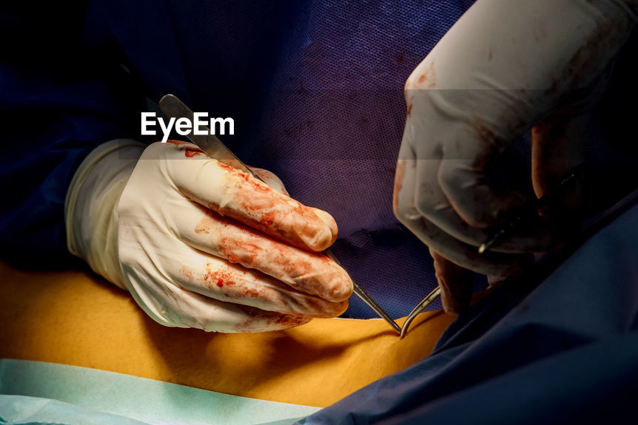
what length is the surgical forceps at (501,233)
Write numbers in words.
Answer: five inches
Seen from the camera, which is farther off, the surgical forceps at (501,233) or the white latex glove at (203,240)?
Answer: the white latex glove
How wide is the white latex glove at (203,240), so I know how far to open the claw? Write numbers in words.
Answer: four inches
